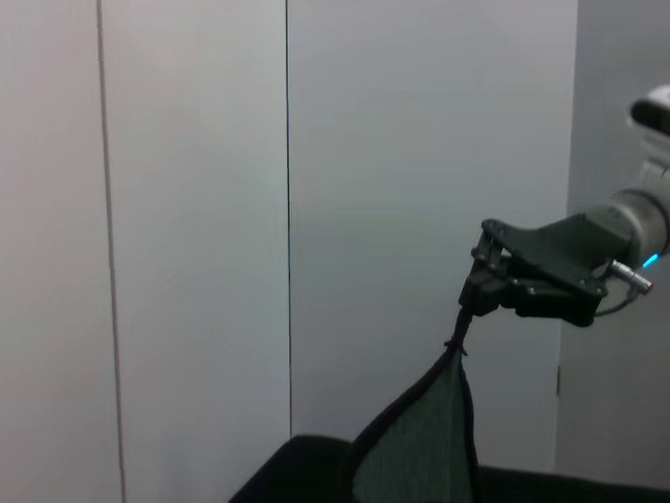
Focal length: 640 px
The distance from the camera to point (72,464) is 22.3in.
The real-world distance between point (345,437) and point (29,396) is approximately 21.5in.
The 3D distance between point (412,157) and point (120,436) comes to 20.8in.
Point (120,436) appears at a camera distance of 24.5in.
